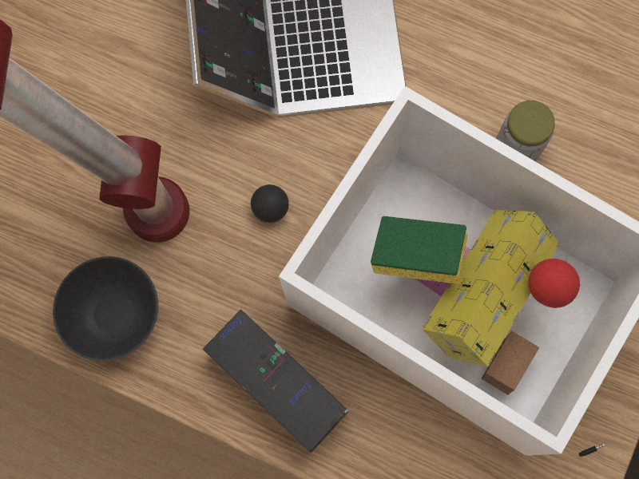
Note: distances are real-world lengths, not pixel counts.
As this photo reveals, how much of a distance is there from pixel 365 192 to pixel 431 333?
0.242m

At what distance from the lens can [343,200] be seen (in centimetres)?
121.0

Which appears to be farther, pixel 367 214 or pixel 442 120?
pixel 367 214

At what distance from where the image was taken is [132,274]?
1.373m

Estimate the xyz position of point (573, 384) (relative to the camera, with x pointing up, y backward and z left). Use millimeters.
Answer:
(-188, -1220, -328)

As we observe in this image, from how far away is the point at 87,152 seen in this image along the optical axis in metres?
1.089

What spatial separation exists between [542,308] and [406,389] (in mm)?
232

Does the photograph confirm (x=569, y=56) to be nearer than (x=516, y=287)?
No

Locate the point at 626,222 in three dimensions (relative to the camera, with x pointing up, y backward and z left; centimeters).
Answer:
(2.2, -118.1, -38.5)

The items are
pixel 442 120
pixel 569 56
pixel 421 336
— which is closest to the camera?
pixel 442 120

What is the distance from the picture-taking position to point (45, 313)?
1.392m

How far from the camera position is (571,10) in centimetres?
148.8

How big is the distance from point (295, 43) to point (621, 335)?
668 mm

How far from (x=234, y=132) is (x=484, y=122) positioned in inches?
15.14

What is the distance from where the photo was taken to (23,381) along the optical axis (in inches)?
80.69

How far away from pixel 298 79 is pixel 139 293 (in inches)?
16.03

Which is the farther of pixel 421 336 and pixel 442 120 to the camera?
pixel 421 336

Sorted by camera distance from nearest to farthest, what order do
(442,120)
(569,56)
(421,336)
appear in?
(442,120) < (421,336) < (569,56)

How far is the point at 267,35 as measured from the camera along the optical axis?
1.470 metres

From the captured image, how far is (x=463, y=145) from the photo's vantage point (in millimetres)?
1255

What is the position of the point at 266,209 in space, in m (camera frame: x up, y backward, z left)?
(0.043, -1.368, 0.077)

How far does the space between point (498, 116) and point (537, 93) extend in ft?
0.239

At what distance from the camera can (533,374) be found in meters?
1.354
